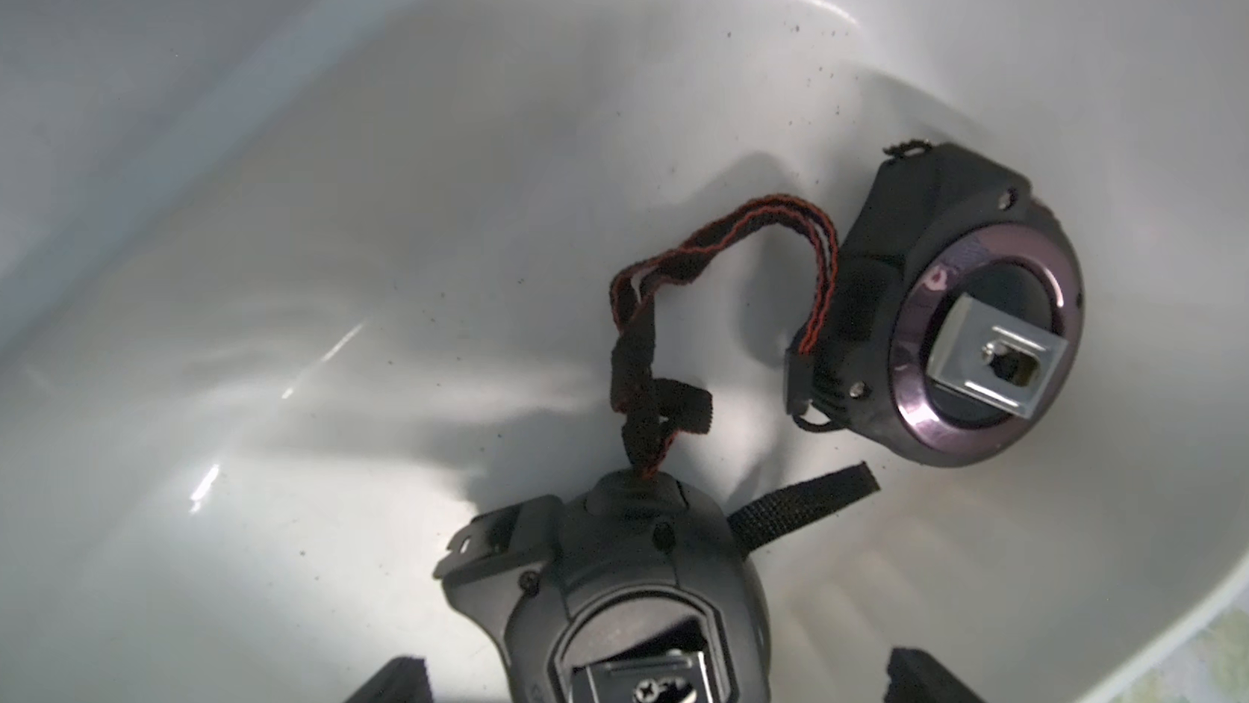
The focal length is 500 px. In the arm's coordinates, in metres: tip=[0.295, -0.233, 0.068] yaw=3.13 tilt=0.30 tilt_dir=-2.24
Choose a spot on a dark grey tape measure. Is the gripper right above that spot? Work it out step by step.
Dark grey tape measure: at (637, 632)
Going straight down, the gripper lands at: (644, 612)
Gap right in the picture ~ -0.001 m
Gap up in the picture ~ -0.004 m
Picture right, in the arm's axes = (cos(yaw), sin(yaw)) = (cos(3.13), sin(3.13)) = (-1.000, 0.012)
Picture up, in the arm's axes = (-sin(yaw), cos(yaw)) = (-0.012, -1.000)
Move = gap right * picture right + gap up * picture up = -0.001 * (-1.000, 0.012) + (-0.004) * (-0.012, -1.000) = (0.001, 0.004) m
Target = tip + move = (0.295, -0.233) + (0.001, 0.004) = (0.296, -0.229) m
Length of the move = sqrt(0.001**2 + 0.004**2) = 0.004 m
Lined up (within 0.02 m)? 0.004 < 0.02, so yes
